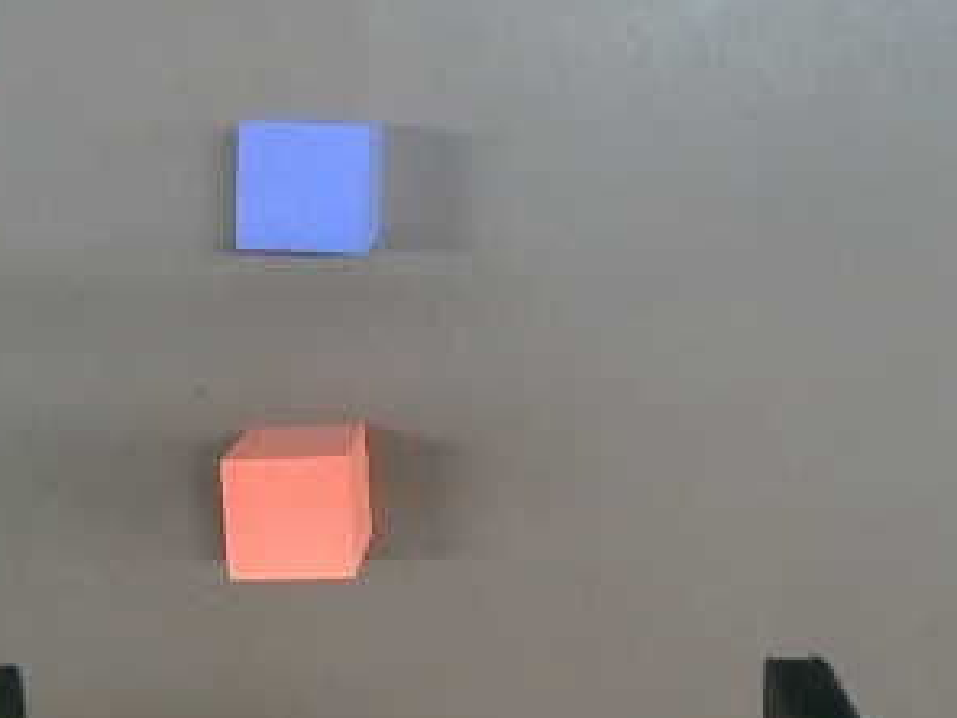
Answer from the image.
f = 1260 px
**Question:** Is the sky-blue block's width under 10 centimeters?
a: No
b: Yes
**Answer:** b

**Question:** What's the range from the camera to the sky-blue block?
a: 36 centimeters
b: 58 centimeters
**Answer:** b

